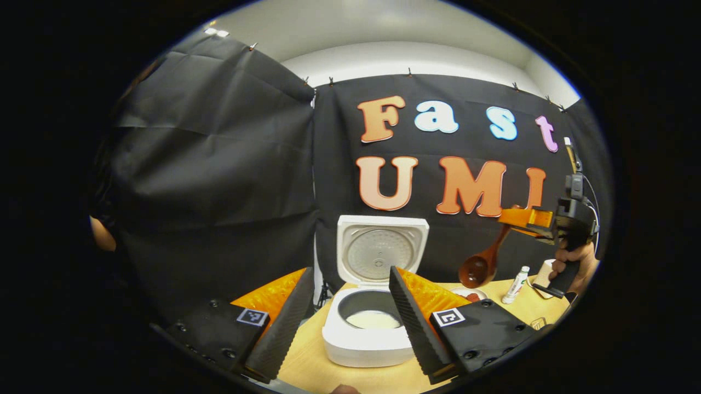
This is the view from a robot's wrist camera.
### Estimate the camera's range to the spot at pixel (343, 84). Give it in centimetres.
97 centimetres

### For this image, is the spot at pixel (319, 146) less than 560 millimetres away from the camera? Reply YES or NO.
NO

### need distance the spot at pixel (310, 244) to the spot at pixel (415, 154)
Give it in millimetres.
837 millimetres

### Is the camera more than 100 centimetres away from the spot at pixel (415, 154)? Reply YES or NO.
NO

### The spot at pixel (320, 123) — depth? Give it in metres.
1.03 metres

